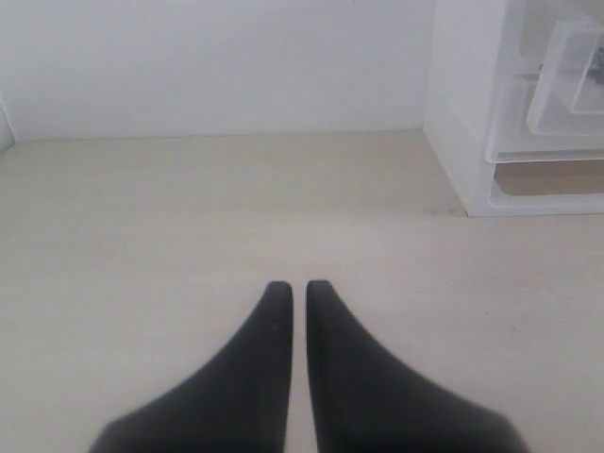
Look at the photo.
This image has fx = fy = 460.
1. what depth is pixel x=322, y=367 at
3.0 in
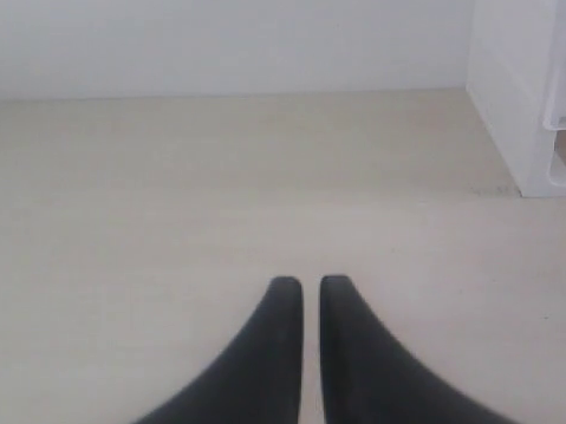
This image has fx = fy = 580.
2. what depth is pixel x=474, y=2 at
21.0 in
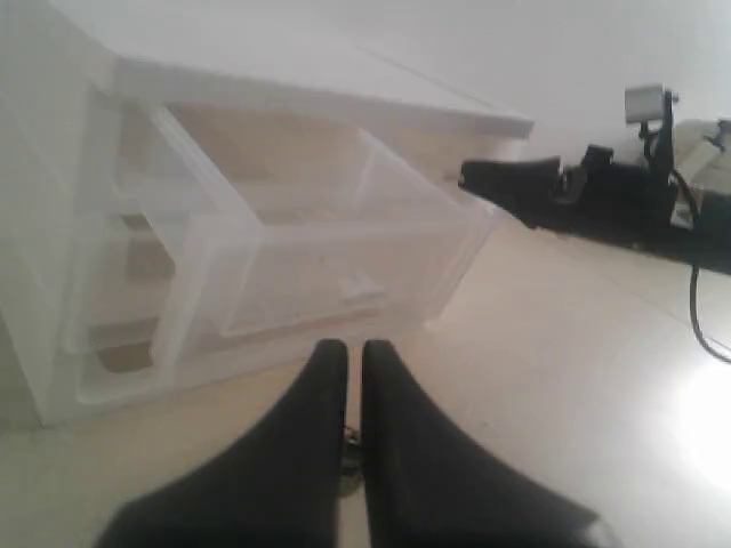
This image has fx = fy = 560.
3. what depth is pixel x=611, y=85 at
36.6 in
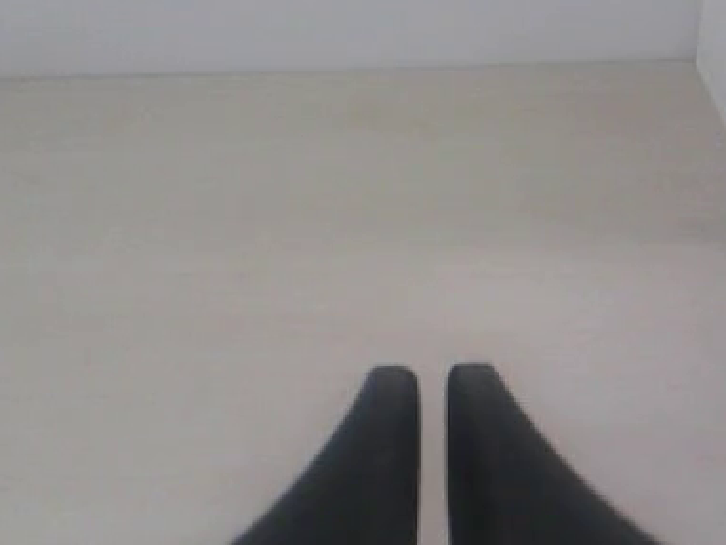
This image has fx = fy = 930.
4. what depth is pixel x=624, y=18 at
22.2 in
